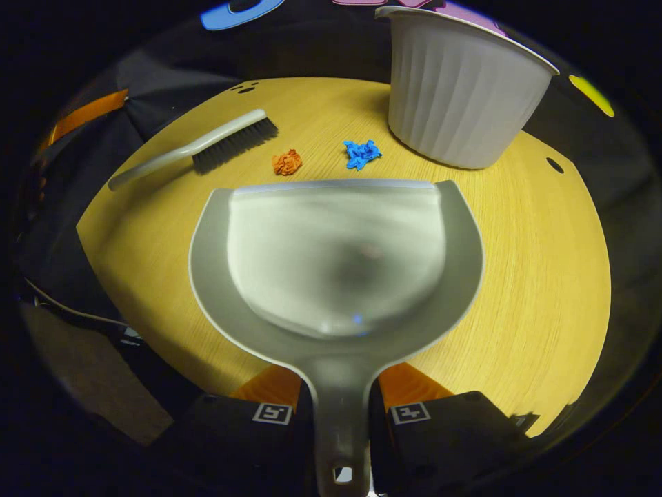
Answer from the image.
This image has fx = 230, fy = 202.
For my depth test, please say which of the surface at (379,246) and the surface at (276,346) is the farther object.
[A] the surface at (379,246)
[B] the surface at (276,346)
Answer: [A] the surface at (379,246)
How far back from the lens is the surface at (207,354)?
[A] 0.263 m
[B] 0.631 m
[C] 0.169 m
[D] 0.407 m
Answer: [C] 0.169 m
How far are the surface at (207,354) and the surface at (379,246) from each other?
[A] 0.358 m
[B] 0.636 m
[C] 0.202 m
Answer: [C] 0.202 m
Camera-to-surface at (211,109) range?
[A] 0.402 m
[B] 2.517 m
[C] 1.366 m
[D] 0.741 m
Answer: [A] 0.402 m
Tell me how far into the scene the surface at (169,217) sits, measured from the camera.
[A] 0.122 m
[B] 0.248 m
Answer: [B] 0.248 m
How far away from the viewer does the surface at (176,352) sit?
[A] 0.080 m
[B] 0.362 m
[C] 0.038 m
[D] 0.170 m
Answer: [D] 0.170 m
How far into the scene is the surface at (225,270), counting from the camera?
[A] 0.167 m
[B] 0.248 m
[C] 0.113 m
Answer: [A] 0.167 m
